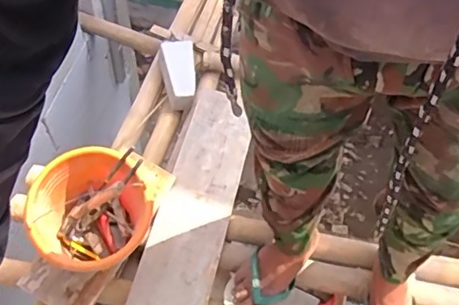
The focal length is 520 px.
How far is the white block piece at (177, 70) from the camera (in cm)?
156.2
